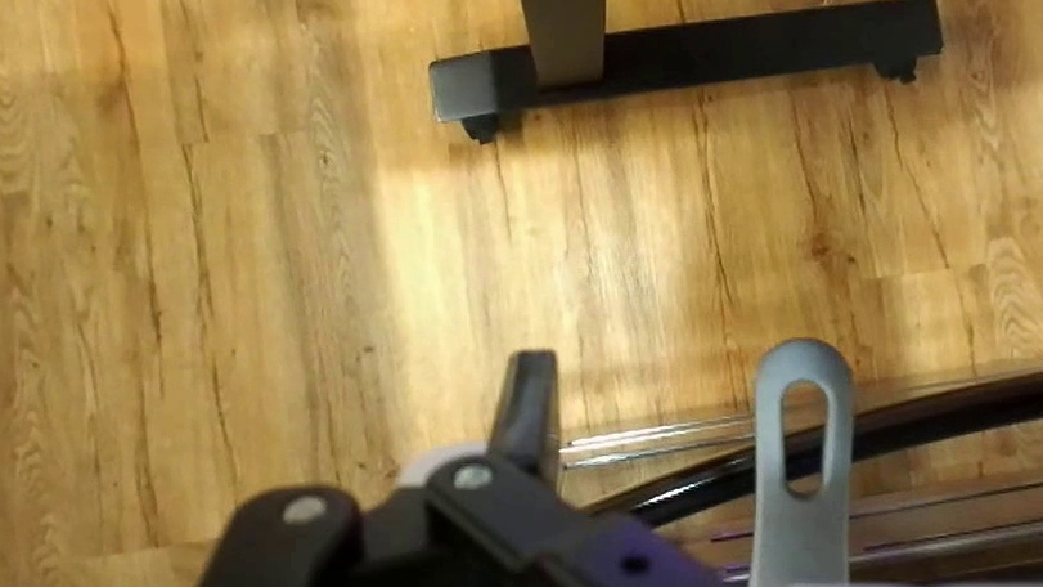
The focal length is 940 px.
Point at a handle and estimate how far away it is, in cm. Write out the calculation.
Pixel: (800, 542)
Opposite edges: (755, 467), (850, 471)
Size in pixels = sqrt((850 - 755)**2 + (471 - 467)**2) = 95 px
True size ~ 2.7 cm
Distance from the camera = focal length * true size / size in pixels = 940 * 2.7 / 95 = 26.7 cm
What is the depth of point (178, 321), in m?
1.235
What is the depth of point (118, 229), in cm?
123.7
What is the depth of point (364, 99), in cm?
126.5
